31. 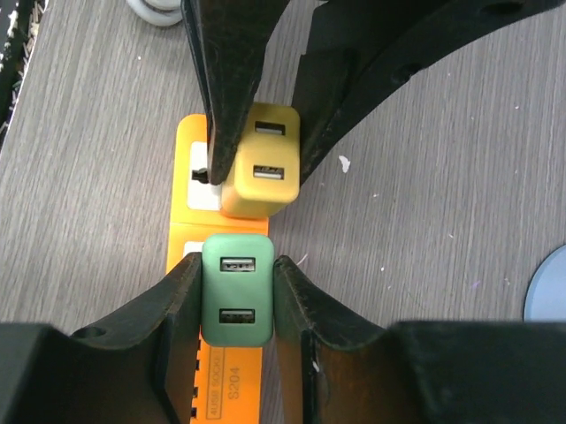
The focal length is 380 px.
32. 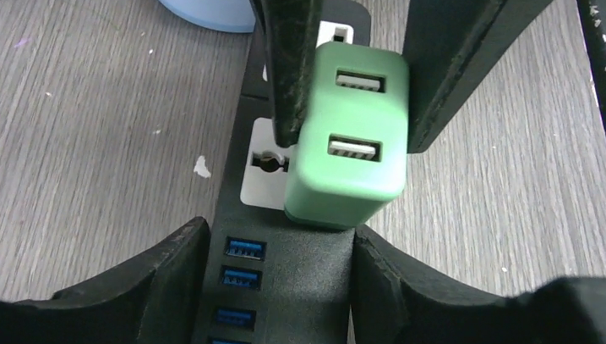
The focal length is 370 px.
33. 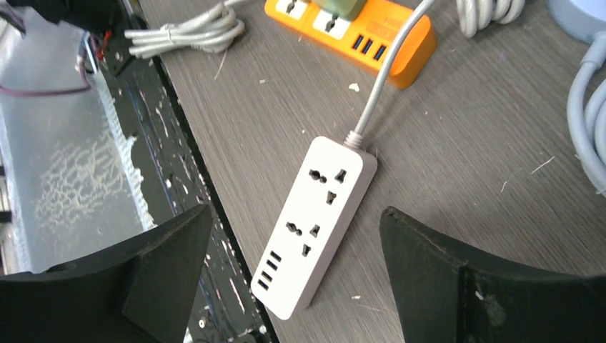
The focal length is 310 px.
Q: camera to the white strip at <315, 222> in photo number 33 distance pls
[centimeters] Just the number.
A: 24.9
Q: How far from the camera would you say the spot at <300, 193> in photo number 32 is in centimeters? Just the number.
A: 9.2
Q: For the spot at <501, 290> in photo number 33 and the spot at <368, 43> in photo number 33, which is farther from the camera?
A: spot at <368, 43> in photo number 33
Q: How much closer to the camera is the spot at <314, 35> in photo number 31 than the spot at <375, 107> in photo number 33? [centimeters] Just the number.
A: 8.6
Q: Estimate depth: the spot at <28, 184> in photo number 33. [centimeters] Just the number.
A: 61.2
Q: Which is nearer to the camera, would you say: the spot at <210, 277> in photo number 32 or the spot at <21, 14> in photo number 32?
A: spot at <210, 277> in photo number 32
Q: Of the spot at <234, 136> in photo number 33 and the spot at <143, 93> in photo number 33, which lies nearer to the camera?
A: spot at <234, 136> in photo number 33
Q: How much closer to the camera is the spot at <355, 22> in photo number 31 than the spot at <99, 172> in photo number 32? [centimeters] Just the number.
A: 3.1
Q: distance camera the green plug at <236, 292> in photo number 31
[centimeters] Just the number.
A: 13.2
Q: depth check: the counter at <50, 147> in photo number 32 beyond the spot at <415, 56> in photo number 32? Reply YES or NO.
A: YES
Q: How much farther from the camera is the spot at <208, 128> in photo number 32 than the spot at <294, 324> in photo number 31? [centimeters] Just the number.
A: 8.0
